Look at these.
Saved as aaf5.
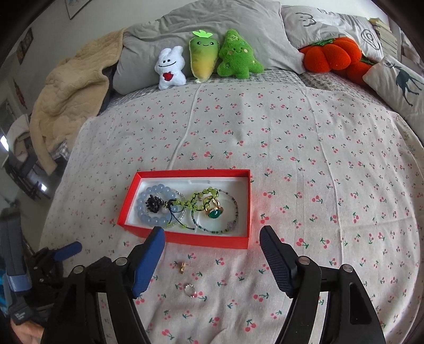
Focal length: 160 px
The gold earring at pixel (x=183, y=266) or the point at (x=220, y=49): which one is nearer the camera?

the gold earring at pixel (x=183, y=266)

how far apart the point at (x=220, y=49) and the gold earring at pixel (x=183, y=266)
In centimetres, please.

66.3 centimeters

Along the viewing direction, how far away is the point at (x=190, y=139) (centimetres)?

33.7 centimeters

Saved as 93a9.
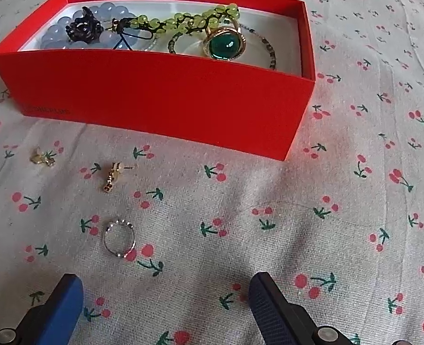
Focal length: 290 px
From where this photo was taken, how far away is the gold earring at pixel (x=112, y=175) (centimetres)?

14.1 centimeters

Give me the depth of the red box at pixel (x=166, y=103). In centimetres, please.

13.9 centimeters

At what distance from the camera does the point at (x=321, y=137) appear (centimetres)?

16.4 centimeters

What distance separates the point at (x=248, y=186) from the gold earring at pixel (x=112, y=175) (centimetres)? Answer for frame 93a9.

7.0 centimeters

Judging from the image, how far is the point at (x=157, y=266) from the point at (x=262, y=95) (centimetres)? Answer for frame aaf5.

42.0 centimeters

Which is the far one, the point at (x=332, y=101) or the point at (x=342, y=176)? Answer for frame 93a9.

the point at (x=332, y=101)

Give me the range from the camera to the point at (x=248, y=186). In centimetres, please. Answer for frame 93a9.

14.3 centimeters

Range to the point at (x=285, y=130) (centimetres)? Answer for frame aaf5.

30.7 centimeters

